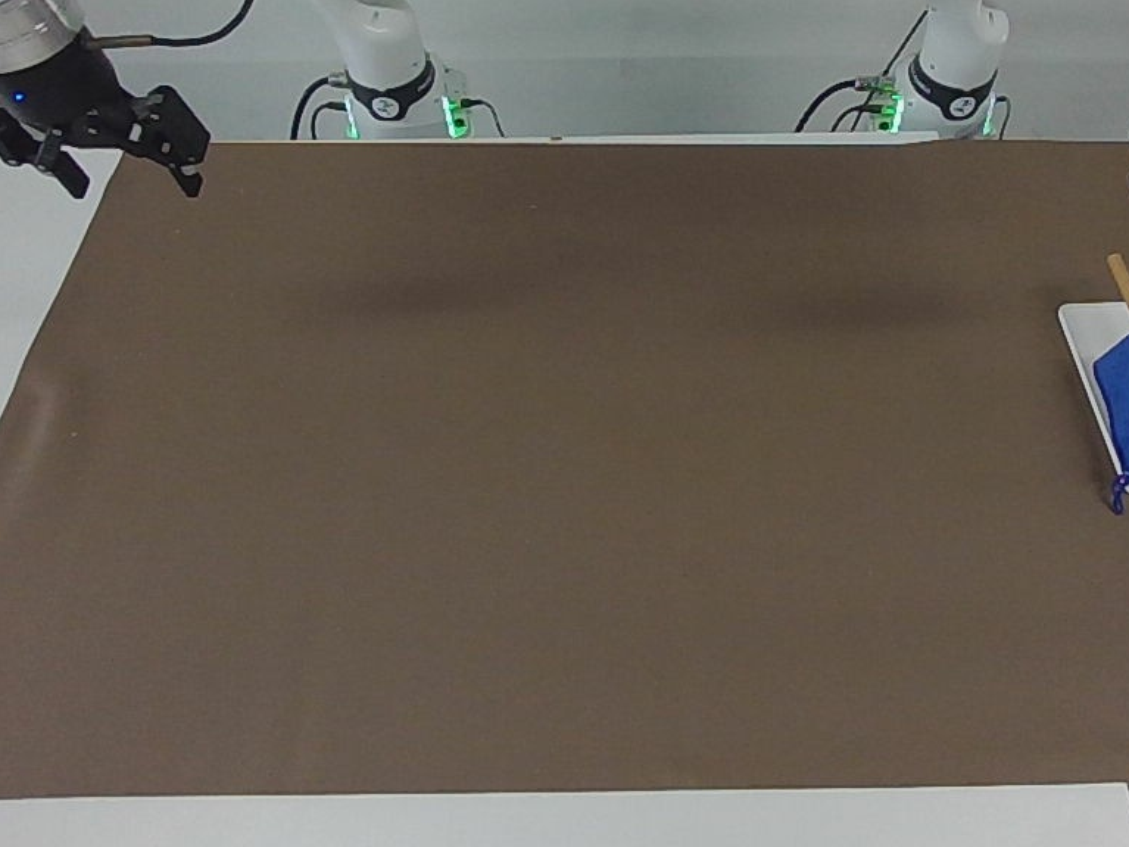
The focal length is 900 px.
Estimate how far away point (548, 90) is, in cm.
195.0
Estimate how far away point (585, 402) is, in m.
1.005
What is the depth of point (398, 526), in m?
0.918
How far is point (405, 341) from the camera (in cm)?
104.8
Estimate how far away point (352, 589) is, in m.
0.878
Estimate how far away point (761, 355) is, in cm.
104.6
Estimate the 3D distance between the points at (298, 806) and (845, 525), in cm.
55.9
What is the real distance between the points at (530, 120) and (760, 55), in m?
0.528
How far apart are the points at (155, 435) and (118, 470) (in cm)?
4.8
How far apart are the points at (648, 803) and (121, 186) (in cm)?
99.7
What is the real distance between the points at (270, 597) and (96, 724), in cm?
16.8
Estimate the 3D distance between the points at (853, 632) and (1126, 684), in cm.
25.5
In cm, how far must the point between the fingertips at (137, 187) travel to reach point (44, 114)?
13.1
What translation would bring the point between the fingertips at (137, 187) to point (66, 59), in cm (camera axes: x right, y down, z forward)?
3.9, -6.5, -14.3
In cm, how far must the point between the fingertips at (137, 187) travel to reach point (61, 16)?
19.1
